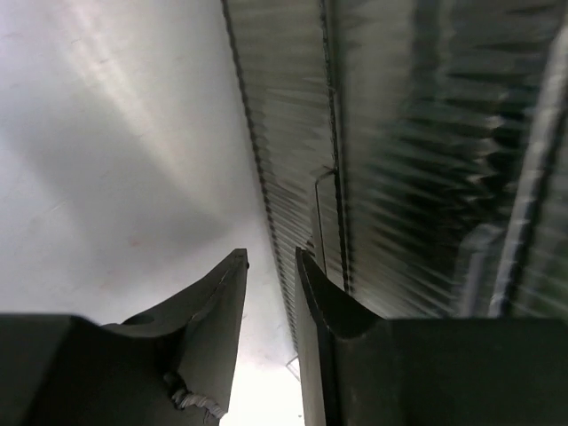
Question: When you look at this photo, can you tell me which of the two, the point at x=3, y=198 or the point at x=435, y=116, is positioned farther away from the camera that took it? Format: JSON
Answer: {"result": "point at x=3, y=198"}

Question: camera to the point at x=43, y=245 distance pls
(Unit: cm) Format: JSON
Answer: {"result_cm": 11.7}

Question: In three-dimensional space, how far apart are the point at x=143, y=198 and the point at x=374, y=131? (Unit: cm) Format: JSON
Answer: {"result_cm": 8.7}

Question: Less than 5 cm from the camera: is that where the point at x=290, y=83 is? Format: JSON
Answer: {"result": false}

Question: The point at x=335, y=225 and the point at x=374, y=131: which of them is farther from the lens? Format: JSON
Answer: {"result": "point at x=335, y=225"}

